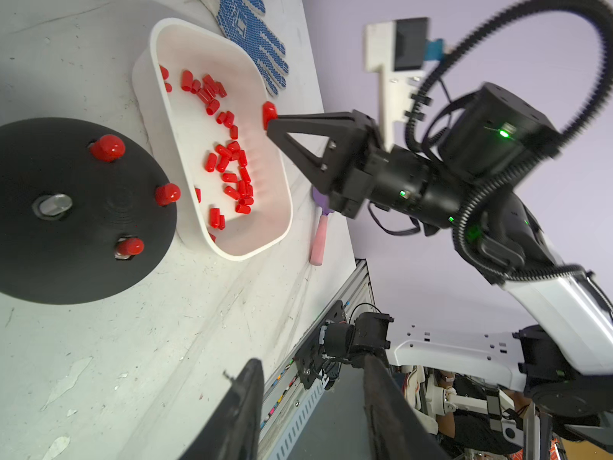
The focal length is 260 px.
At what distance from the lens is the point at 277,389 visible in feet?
1.413

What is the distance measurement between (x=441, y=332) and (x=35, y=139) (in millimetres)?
513

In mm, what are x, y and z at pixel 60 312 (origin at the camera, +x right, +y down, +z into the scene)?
(-205, 64, 226)

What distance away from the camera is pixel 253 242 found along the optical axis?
353 mm

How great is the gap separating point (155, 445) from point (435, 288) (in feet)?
2.295

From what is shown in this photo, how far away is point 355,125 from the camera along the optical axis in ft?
0.728

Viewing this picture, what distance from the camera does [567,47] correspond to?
465 mm

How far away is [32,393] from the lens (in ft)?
0.685

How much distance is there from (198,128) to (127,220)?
0.221 metres

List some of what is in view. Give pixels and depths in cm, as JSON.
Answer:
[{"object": "protruding screws", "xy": [108, 147], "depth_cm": 15.4}]

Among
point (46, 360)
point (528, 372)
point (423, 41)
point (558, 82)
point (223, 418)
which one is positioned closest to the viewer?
point (223, 418)

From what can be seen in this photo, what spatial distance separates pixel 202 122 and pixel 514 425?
106.3cm

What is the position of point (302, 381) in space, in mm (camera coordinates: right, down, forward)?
(-6, 262, 481)

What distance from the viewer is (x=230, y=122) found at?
38.6cm

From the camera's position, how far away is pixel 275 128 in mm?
242

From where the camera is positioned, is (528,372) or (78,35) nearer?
(78,35)

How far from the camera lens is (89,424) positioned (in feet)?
0.769

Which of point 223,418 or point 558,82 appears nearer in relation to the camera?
point 223,418
